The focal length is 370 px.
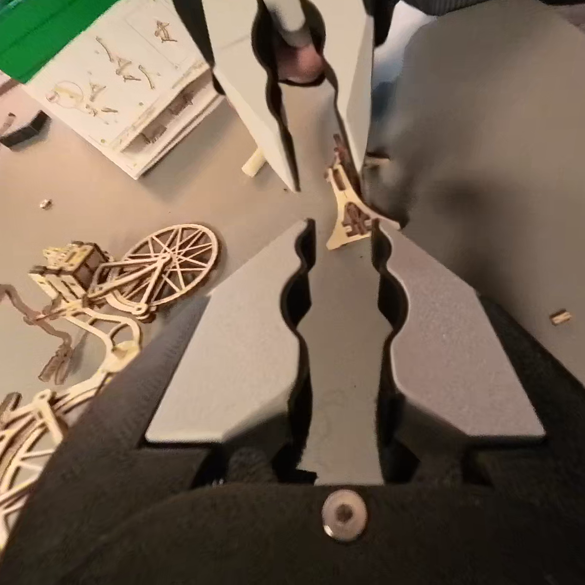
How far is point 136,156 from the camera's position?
13.17 inches

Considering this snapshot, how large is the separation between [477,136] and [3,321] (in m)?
0.360

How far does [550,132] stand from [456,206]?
0.059 meters

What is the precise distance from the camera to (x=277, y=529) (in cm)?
5.2

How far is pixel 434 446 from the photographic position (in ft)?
0.221

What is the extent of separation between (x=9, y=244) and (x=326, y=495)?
431mm

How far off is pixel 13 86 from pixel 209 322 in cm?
82.1

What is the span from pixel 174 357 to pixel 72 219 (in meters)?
0.324

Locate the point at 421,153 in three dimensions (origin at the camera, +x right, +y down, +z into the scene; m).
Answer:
(0.073, -0.079, 0.194)

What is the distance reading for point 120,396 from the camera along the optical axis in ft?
0.254

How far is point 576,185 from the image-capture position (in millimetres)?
143

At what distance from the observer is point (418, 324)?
0.276 ft

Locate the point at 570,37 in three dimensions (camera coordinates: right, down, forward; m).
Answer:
(0.155, -0.143, 0.175)

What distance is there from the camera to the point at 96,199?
35.1 centimetres

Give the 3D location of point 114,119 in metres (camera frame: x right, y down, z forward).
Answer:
(-0.167, -0.170, 0.378)

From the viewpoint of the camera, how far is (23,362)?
287 millimetres

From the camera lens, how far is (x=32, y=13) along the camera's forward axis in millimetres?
412
